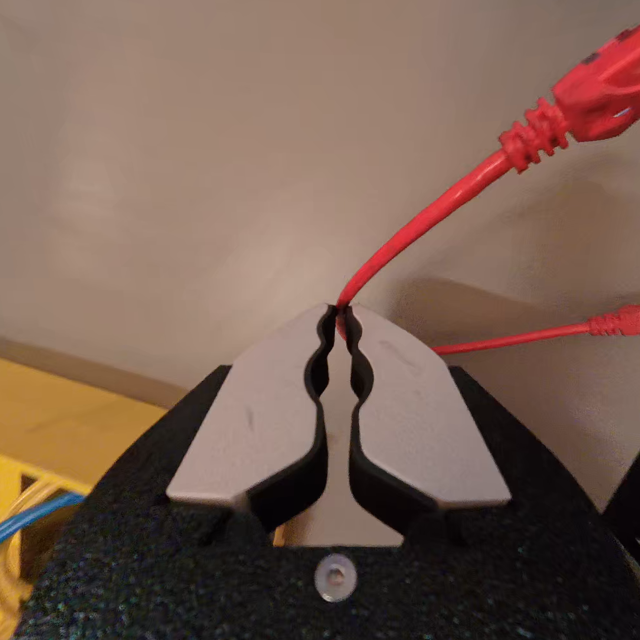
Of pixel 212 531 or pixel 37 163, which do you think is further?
pixel 37 163

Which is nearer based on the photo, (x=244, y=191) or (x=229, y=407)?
(x=229, y=407)

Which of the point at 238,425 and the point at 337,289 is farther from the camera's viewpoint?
the point at 337,289

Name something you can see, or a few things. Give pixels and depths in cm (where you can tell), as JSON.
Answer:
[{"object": "red ethernet cord", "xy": [422, 228]}, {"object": "grey table", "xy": [193, 147], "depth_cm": 23.6}]

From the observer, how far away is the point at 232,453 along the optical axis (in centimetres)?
7.0

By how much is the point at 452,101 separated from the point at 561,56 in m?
0.056

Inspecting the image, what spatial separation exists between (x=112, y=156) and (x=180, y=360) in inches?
5.72

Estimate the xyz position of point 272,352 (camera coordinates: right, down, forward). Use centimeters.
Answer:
(-1.4, 1.0, 9.9)

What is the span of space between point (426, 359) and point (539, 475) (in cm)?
3.9

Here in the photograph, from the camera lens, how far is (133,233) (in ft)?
0.839

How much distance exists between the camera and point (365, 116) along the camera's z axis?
210mm

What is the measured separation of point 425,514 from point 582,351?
0.650ft

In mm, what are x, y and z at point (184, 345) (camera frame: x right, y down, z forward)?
(-100, 21, 262)

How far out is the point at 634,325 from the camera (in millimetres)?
172

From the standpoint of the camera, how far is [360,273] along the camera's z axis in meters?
0.121

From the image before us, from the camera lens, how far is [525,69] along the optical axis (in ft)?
0.615

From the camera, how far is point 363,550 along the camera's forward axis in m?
0.050

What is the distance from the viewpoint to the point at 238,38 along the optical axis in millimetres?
219
